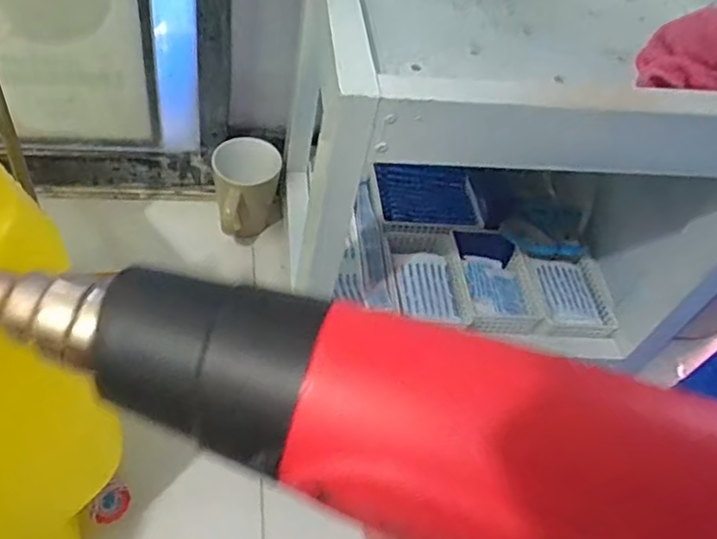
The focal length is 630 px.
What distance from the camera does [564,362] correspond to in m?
0.22

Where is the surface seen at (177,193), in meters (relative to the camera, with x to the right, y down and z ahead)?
(-0.241, -0.101, 0.809)

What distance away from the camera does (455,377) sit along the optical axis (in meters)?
0.21

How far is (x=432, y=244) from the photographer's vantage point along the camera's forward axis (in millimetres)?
717

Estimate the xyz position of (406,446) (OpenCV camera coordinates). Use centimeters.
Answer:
(1.3, 5.1, 18.3)

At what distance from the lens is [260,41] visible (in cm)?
71.5

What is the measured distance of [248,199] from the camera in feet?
2.36

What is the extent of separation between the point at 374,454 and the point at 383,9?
0.44m

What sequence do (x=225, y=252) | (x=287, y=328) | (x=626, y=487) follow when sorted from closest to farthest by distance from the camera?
(x=626, y=487), (x=287, y=328), (x=225, y=252)

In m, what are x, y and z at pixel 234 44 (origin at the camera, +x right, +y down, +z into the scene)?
(-0.146, -0.259, 0.723)

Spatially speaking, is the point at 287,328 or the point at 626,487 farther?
the point at 287,328

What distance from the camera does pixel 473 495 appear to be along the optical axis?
17.8cm

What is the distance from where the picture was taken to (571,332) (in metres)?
0.66

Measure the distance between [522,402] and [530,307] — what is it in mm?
487

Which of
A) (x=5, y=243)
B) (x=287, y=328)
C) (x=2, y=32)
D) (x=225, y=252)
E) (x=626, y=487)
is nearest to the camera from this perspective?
(x=626, y=487)

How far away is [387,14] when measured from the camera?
53.1 centimetres

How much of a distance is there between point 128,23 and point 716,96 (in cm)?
51.8

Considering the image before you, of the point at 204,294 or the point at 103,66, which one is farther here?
the point at 103,66

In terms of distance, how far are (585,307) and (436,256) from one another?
0.16 m

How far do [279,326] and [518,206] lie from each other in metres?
0.56

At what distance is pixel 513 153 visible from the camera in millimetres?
442

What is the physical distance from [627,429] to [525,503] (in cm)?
4.4

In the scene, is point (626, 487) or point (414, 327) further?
point (414, 327)
